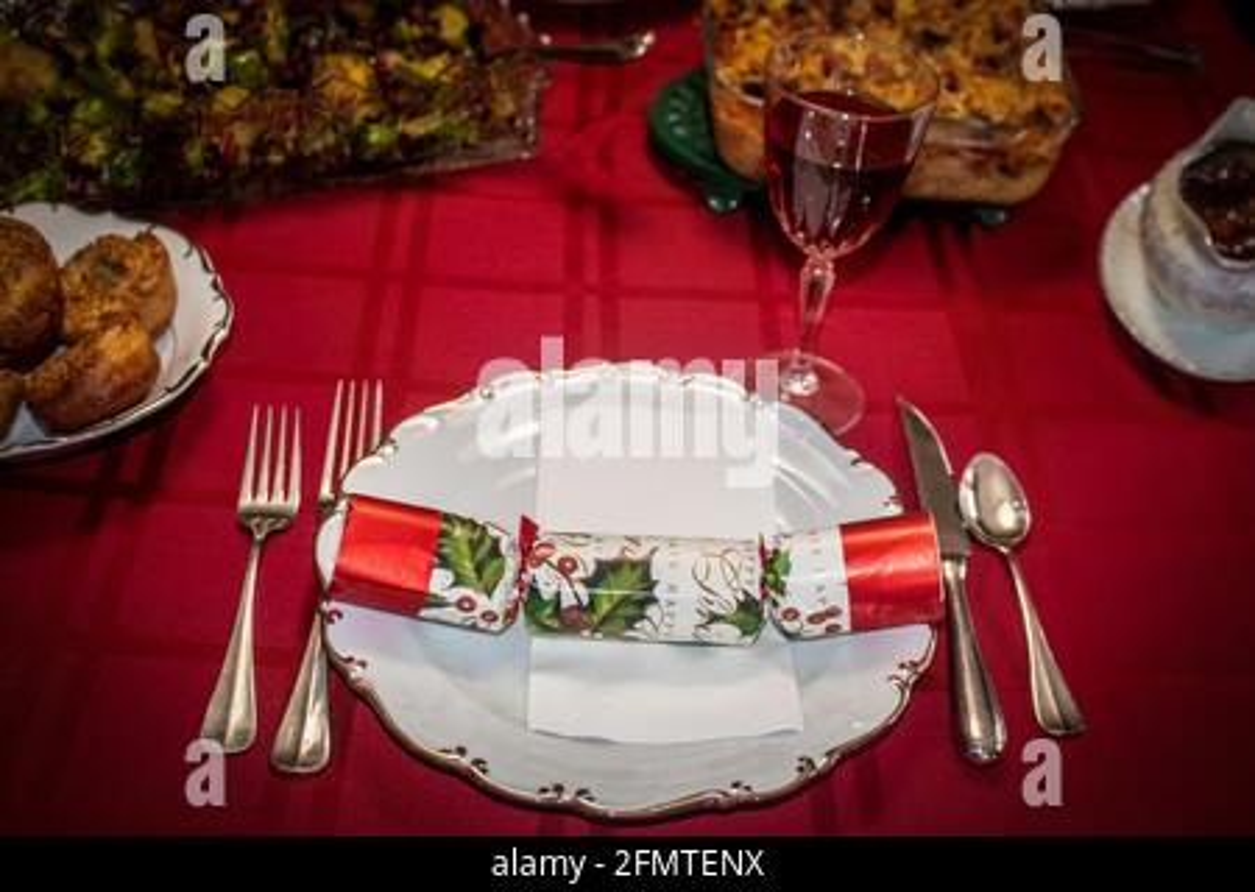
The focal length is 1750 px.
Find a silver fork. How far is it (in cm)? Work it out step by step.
Pixel: (310, 678)
Opposite edges: (297, 773), (361, 383)
Size in pixels = sqrt((361 - 297)^2 + (773 - 383)^2) = 395 px
Real size: about 17.1 cm
Distance = focal length * real size / size in pixels = 1750 * 17.1 / 395 = 75.8 cm
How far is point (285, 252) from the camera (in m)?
0.979
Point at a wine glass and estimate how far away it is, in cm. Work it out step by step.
Pixel: (838, 179)
Opposite edges: (812, 413), (852, 32)
Size in pixels = sqrt((852 - 812)^2 + (413 - 32)^2) = 383 px
Real size: about 19.0 cm
Distance = focal length * real size / size in pixels = 1750 * 19.0 / 383 = 86.8 cm
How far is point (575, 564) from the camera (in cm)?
75.3
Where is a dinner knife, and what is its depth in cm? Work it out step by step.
Pixel: (957, 611)
Opposite edges: (904, 400), (988, 762)
Size in pixels = sqrt((988 - 904)^2 + (762 - 400)^2) = 372 px
Real size: about 16.8 cm
Distance = focal length * real size / size in pixels = 1750 * 16.8 / 372 = 79.0 cm
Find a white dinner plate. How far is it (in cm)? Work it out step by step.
Pixel: (489, 670)
Opposite edges: (322, 575), (913, 681)
Size in pixels = sqrt((913 - 322)^2 + (681 - 575)^2) = 600 px
Real size: about 25.7 cm
Distance = focal length * real size / size in pixels = 1750 * 25.7 / 600 = 75.0 cm
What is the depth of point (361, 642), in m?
0.748
